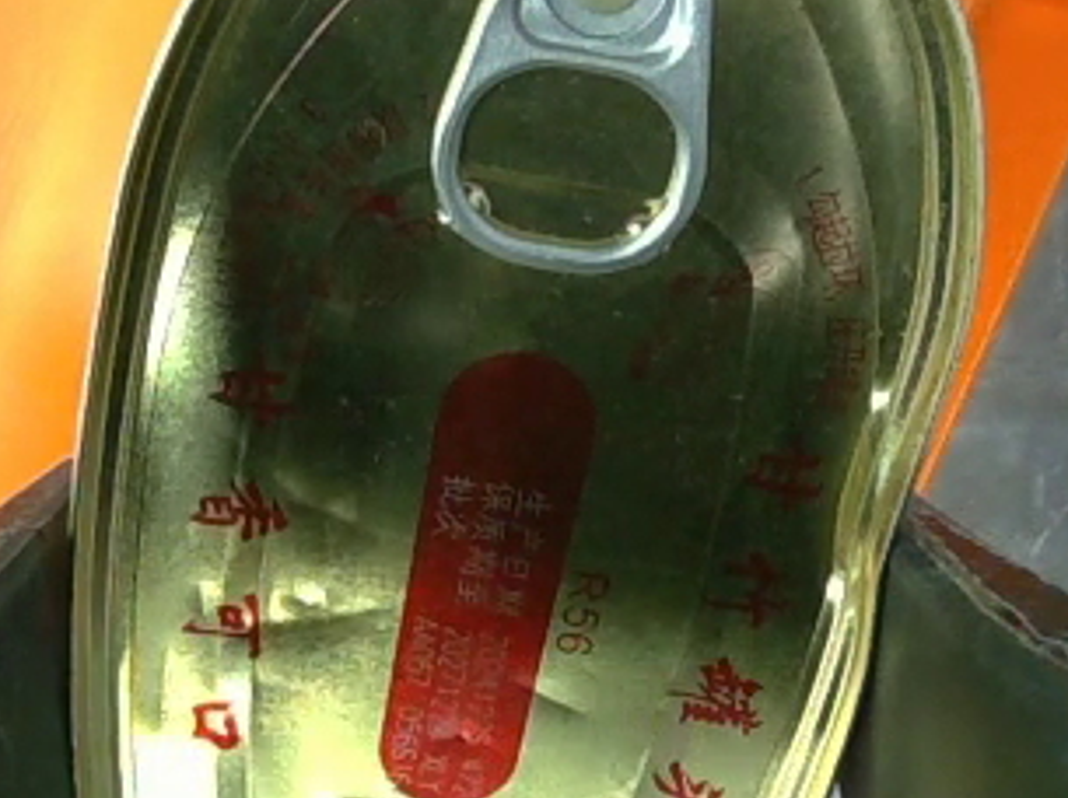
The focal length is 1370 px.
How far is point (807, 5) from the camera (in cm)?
11.0
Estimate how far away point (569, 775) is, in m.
0.136
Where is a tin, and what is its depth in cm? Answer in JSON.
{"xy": [541, 281], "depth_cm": 11.7}
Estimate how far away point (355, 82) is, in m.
0.113
